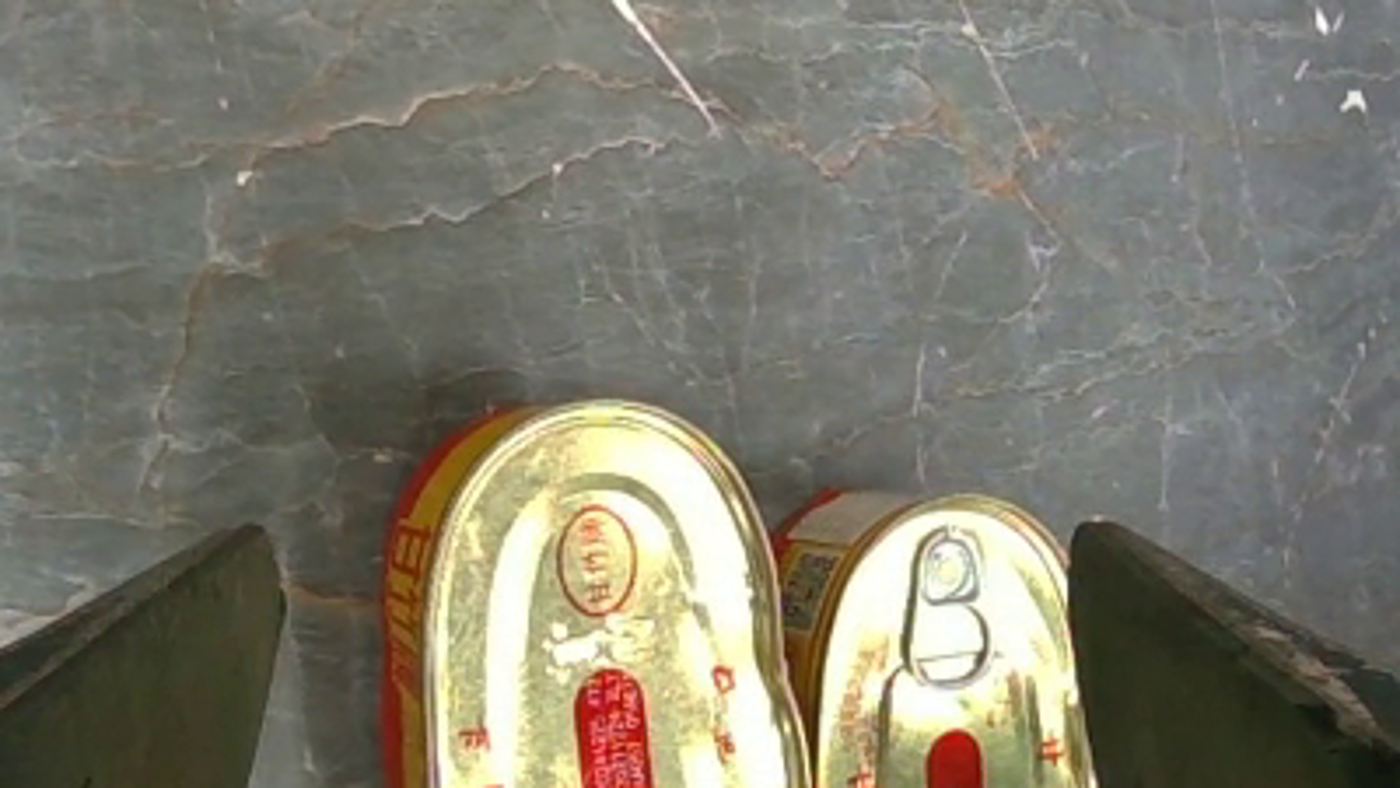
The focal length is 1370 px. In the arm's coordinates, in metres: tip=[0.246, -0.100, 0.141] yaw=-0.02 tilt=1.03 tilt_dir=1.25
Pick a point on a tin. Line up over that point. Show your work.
Tin: at (600, 782)
Where the gripper would land: (432, 532)
Gap right in the image ~ 0.031 m
Gap up in the image ~ -0.044 m
Image right, in the arm's axes = (cos(yaw), sin(yaw)) = (cos(-0.02), sin(-0.02)) = (1.000, -0.020)
Image up, in the arm's axes = (-sin(yaw), cos(yaw)) = (0.020, 1.000)
Move = gap right * image right + gap up * image up = 0.031 * (1.000, -0.020) + (-0.044) * (0.020, 1.000) = (0.030, -0.045) m
New position = tip + move = (0.246, -0.100) + (0.030, -0.045) = (0.276, -0.145) m
Distance to move = sqrt(0.030**2 + (-0.045)**2) = 0.054 m
Lined up to begin with (within 0.02 m)? 0.054 >= 0.02, so no
